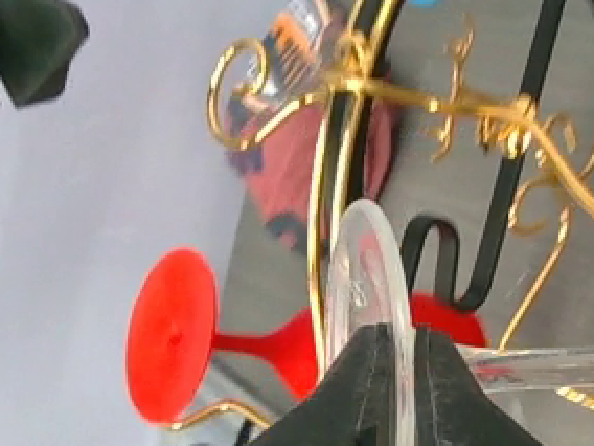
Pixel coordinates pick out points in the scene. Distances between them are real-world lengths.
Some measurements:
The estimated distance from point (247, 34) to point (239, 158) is 18 cm.
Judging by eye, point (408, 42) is 70 cm from the camera.
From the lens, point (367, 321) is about 16 cm away.
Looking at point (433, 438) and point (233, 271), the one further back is point (233, 271).
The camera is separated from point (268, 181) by 77 cm.
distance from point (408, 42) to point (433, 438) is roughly 64 cm
